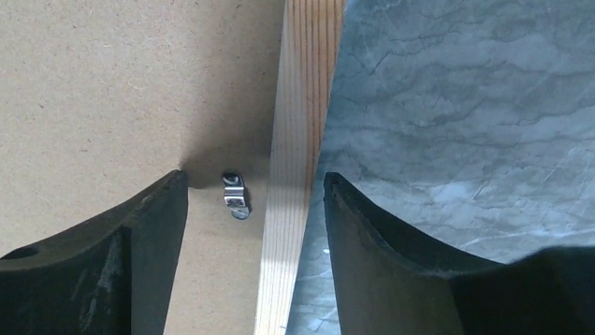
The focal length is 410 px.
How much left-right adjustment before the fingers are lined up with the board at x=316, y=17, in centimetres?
Right: 1.8 centimetres.

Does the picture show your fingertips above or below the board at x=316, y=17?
Below.

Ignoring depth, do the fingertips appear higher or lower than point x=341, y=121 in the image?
Lower.

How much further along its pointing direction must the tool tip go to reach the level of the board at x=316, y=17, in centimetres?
1.3 centimetres.

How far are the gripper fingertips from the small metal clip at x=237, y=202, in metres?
0.016 metres.

